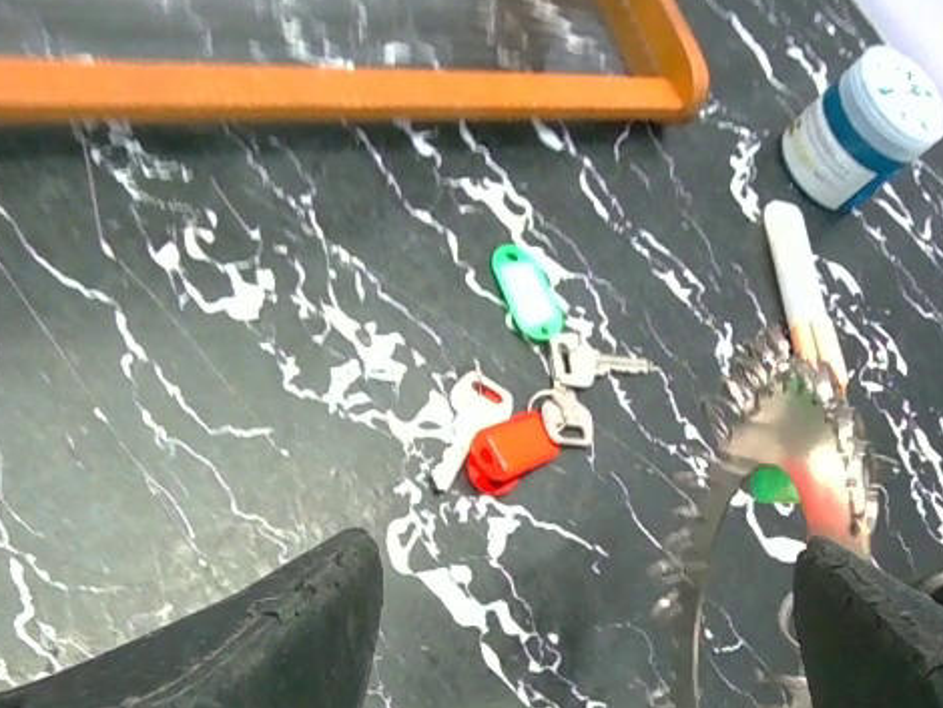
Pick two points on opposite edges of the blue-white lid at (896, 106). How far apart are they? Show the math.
Physical size: about 6.2 cm
Edge pixels: (854, 64), (933, 144)
Size in pixels = sqrt((933 - 854)^2 + (144 - 64)^2) = 112 px
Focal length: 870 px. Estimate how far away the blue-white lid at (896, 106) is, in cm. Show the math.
Depth = focal length * physical size / size in pixels = 870 * 6.2 / 112 = 48.2 cm
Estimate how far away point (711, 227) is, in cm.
46.4
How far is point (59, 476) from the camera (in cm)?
26.8
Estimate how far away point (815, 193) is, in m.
0.512
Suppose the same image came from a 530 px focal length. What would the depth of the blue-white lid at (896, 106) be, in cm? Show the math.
Depth = focal length * physical size / size in pixels = 530 * 6.2 / 112 = 29.3 cm
